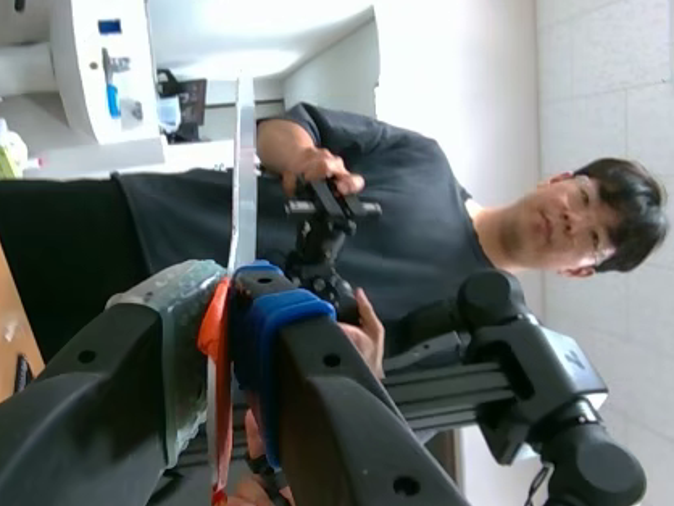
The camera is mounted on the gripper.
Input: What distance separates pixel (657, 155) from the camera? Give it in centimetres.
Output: I'd estimate 213.9 centimetres.
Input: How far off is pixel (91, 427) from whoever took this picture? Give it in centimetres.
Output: I'd estimate 7.6 centimetres.
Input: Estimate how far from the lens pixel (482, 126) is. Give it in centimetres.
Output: Roughly 266.9 centimetres.
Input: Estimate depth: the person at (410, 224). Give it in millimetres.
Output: 1081 millimetres.
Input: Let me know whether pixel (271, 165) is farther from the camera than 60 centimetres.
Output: Yes
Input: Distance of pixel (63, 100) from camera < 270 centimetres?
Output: Yes
